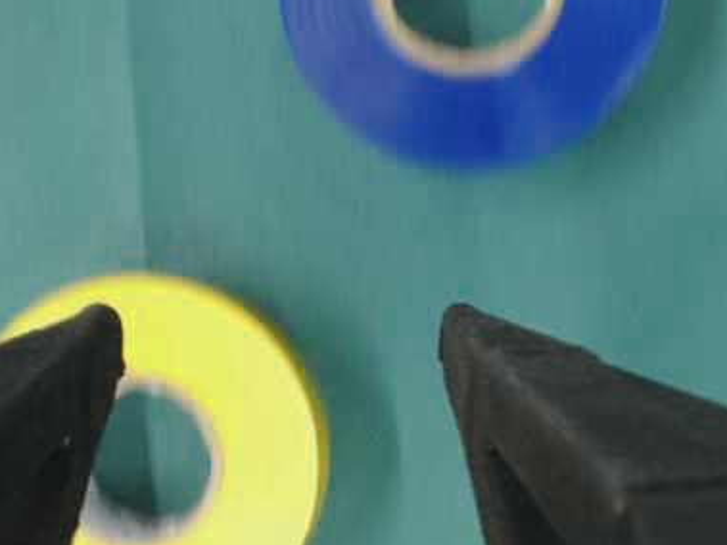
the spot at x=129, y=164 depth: 26.4 cm
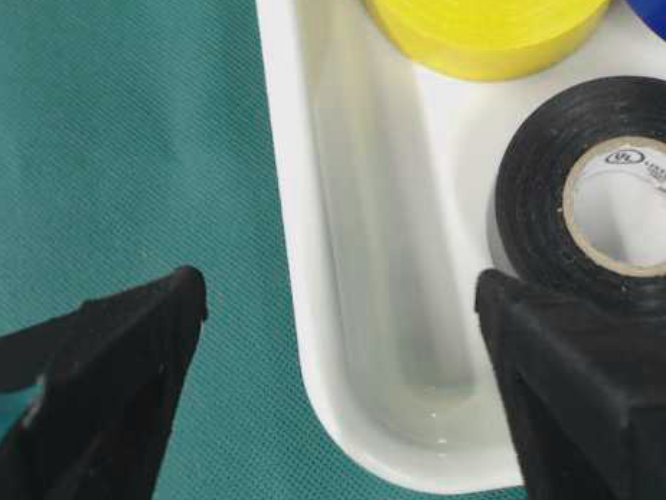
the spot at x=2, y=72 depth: 27.0 cm
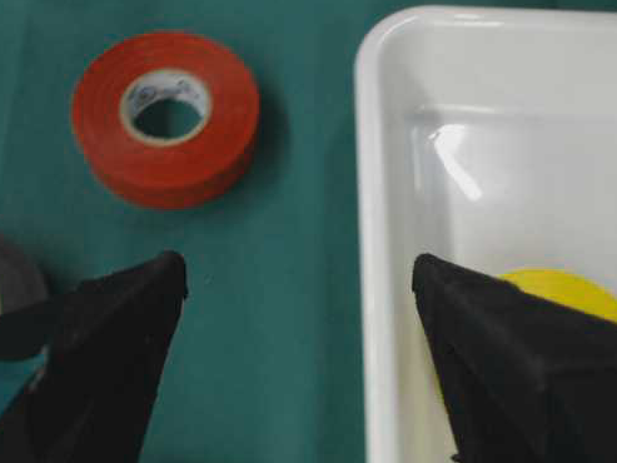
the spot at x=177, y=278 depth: 14.8 cm
